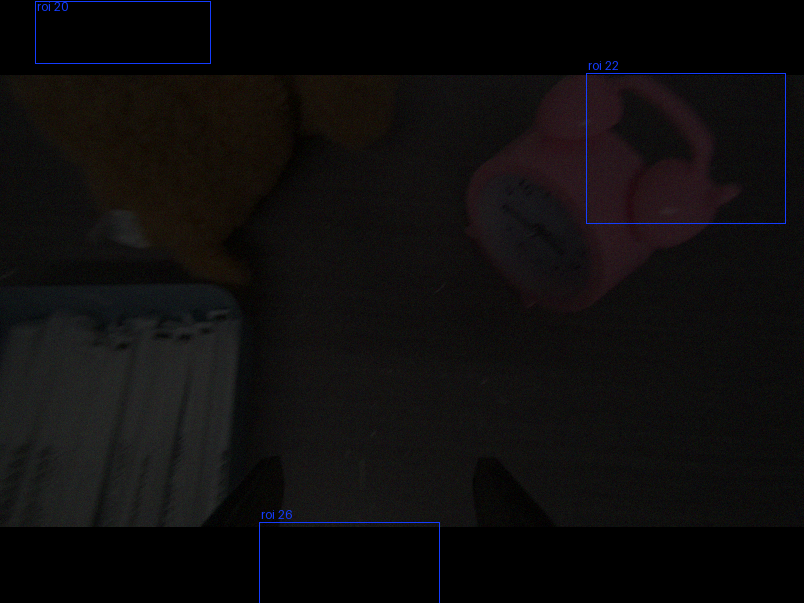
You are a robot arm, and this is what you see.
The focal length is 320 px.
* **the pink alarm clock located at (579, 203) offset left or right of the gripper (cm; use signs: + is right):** +8.9
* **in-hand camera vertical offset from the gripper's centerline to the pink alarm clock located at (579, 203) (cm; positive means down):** -5.6
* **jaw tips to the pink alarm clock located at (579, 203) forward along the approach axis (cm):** 9.0
